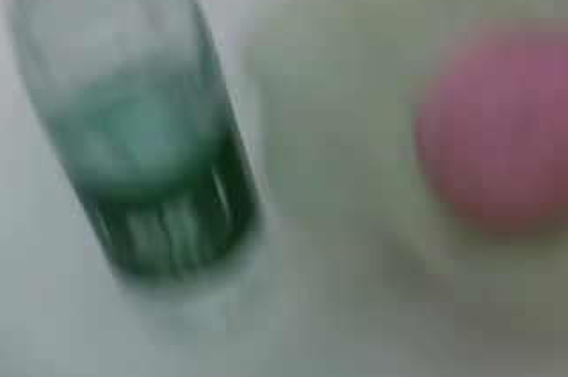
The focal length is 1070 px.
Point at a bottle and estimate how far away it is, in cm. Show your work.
Pixel: (143, 150)
Opposite edges: (24, 80), (206, 24)
Apparent size = √((206 - 24)² + (80 - 24)²) = 190 px
Actual size ≈ 5.6 cm
Distance = focal length × actual size / apparent size = 1070 × 5.6 / 190 = 31.5 cm
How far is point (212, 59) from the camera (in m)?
0.326
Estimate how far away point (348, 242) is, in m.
0.387
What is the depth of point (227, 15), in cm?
47.3
